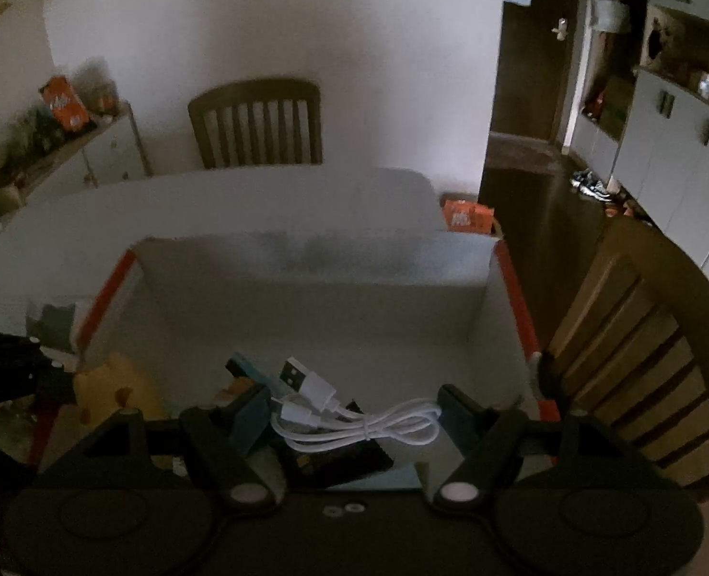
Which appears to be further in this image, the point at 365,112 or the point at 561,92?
the point at 561,92

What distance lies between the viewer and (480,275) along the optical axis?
0.807ft

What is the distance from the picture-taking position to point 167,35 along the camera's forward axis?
0.831m

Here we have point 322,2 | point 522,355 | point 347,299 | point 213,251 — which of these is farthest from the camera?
point 322,2

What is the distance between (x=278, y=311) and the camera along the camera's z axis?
0.278m

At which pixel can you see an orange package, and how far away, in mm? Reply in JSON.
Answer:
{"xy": [465, 214], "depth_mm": 1117}

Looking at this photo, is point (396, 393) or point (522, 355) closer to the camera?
point (522, 355)

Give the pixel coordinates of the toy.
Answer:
(109, 386)

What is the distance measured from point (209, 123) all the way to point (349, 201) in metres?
0.888

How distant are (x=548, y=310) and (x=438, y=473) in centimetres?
129.1

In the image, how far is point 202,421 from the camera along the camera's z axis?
0.074 meters

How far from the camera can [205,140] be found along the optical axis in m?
1.066

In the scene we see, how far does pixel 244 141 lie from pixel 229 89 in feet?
0.639

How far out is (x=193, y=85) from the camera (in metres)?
0.976

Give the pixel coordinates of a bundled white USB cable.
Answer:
(363,423)

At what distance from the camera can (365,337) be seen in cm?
29.8

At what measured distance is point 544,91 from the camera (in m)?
2.110

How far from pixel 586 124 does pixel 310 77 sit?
2018 mm

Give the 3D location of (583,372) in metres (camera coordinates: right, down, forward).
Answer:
(0.421, 0.150, 0.546)

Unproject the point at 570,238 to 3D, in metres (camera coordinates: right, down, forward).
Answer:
(1.115, -0.269, 1.605)

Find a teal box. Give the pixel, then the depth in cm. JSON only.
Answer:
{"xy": [248, 410], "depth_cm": 10.1}
